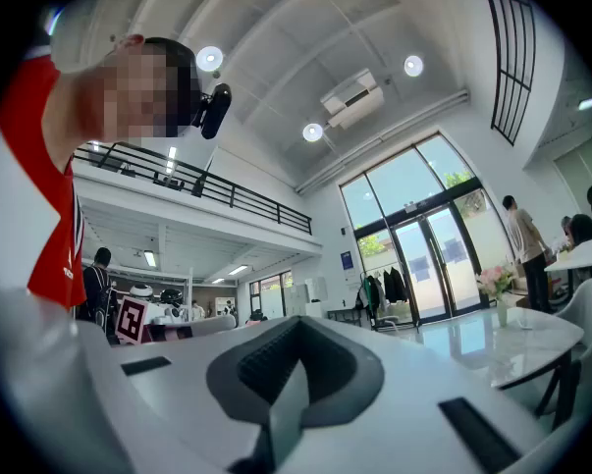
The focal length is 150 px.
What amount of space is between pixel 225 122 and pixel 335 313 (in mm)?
6344

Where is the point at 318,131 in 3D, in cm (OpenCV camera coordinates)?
(56.5, -276.4, 340.1)

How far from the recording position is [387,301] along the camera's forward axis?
9.222ft

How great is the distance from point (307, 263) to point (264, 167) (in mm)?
3349

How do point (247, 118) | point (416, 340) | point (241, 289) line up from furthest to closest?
point (241, 289), point (247, 118), point (416, 340)

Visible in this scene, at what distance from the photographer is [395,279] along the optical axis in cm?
263.7

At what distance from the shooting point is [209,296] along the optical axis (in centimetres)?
605.8

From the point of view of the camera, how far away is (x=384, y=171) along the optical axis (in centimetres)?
379.9

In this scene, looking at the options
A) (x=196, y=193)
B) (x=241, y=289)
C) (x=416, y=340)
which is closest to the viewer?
(x=416, y=340)

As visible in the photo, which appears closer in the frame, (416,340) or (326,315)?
(416,340)

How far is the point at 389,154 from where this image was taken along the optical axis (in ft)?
11.737

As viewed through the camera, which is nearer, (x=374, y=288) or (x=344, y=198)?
(x=374, y=288)

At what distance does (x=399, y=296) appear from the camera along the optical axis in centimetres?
245.4

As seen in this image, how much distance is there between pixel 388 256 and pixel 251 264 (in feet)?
14.279

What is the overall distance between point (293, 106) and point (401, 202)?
4054 mm

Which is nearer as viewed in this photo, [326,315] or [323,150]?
[326,315]

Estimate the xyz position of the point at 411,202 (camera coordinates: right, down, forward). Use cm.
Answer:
(284.1, -87.4, 301.6)

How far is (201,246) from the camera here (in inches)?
133.34

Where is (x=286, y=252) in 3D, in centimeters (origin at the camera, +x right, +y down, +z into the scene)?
(-30.8, 49.0, 457.2)

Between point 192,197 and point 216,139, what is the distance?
2.639 meters

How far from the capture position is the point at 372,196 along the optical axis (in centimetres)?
389.0

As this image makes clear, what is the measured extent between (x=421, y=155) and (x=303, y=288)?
5.036 m

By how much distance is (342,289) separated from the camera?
358.1 centimetres
